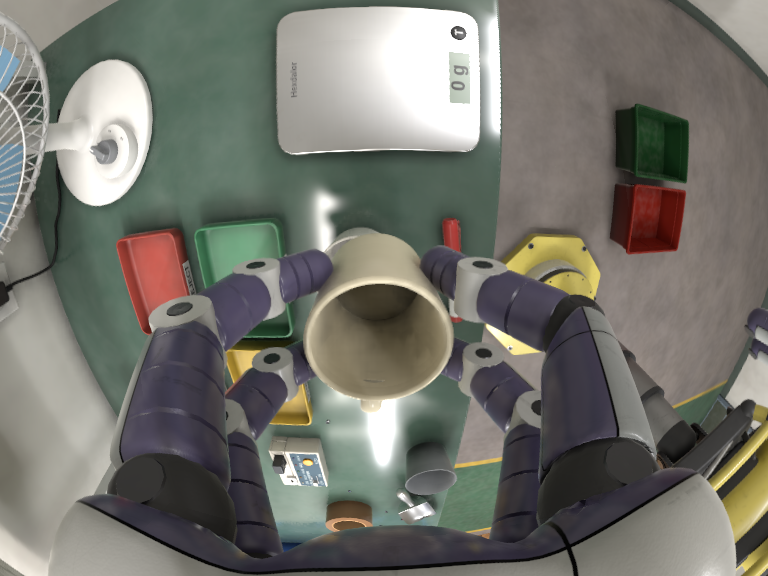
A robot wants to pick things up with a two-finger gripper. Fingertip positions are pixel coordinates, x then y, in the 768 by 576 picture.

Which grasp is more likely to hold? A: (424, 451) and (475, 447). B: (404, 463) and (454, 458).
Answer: B

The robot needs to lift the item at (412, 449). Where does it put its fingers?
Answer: [[401, 464], [452, 454]]

